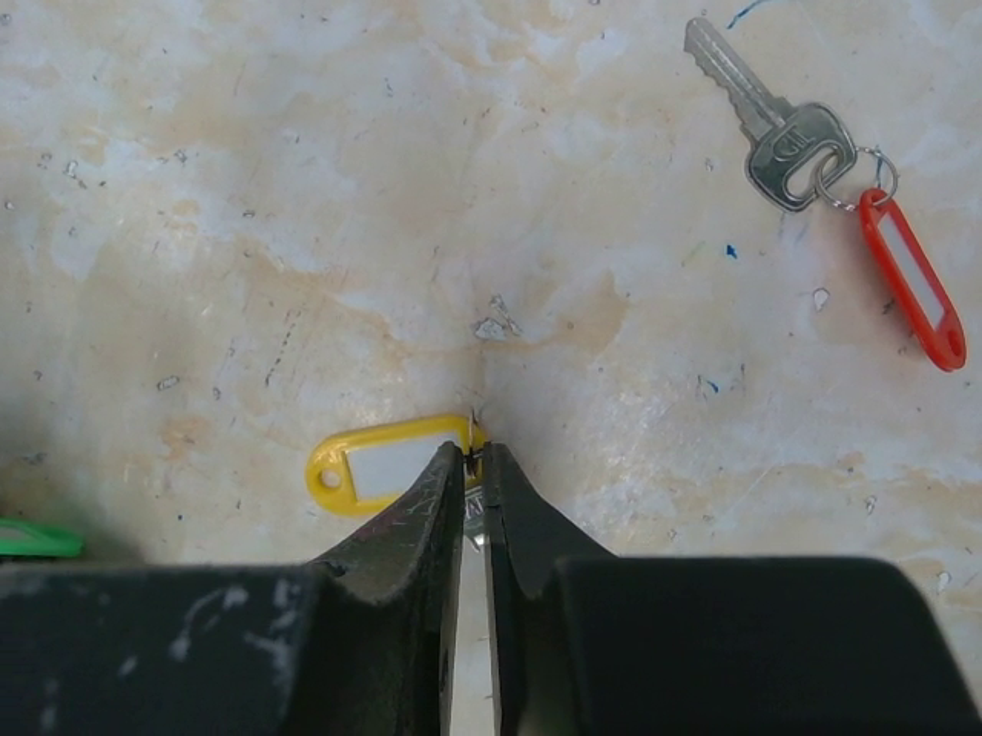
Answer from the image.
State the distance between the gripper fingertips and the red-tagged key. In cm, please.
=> 11.3
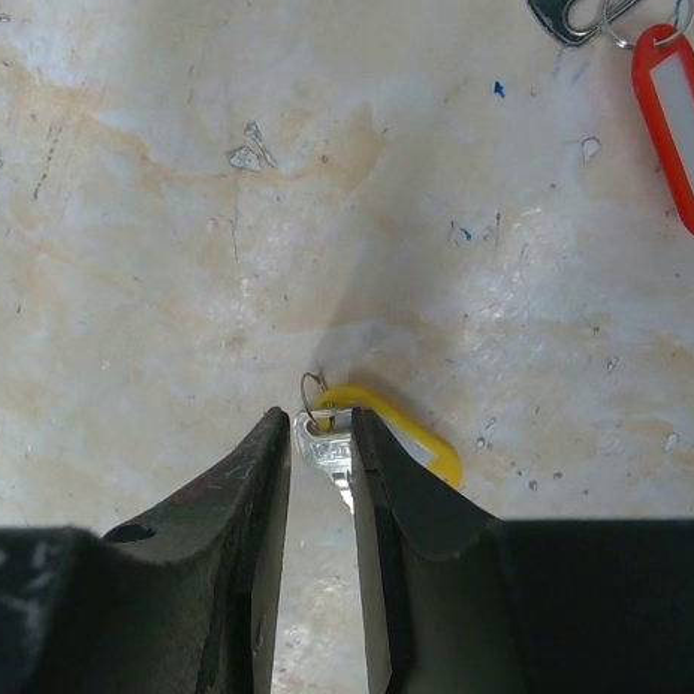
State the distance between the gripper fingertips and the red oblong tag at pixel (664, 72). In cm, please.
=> 11.0
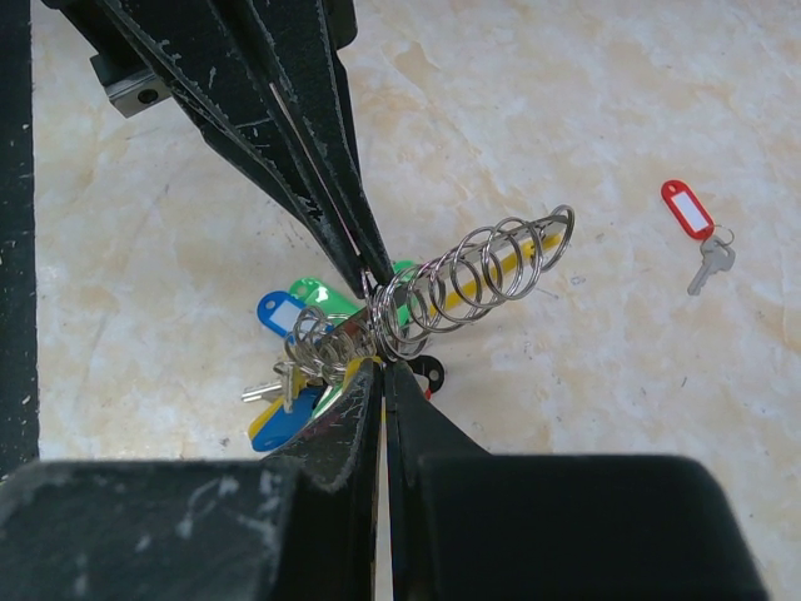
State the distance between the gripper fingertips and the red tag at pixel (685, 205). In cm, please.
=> 29.8
